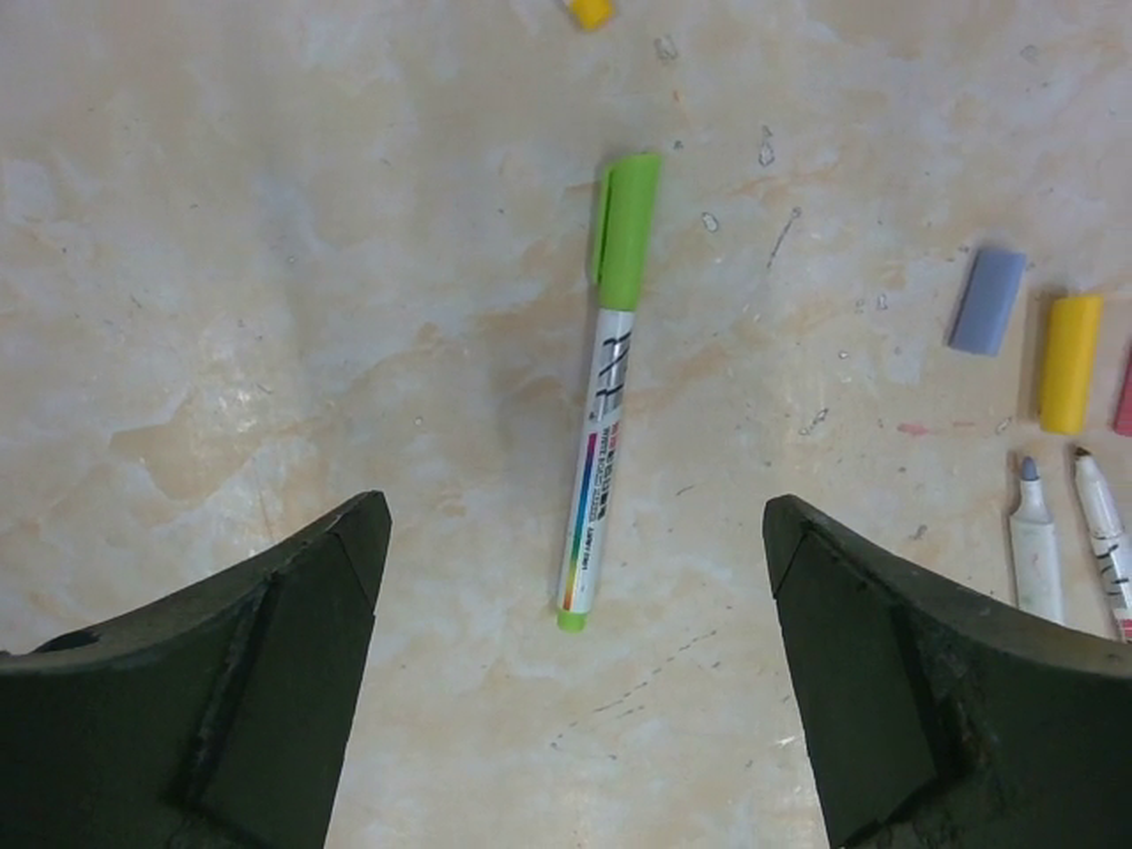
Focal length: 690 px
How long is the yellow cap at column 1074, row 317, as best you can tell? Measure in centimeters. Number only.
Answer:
4.0
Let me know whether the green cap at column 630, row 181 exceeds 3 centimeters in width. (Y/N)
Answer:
N
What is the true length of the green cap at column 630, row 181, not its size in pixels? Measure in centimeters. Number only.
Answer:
4.1
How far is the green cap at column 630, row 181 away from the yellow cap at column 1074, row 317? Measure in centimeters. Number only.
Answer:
13.6
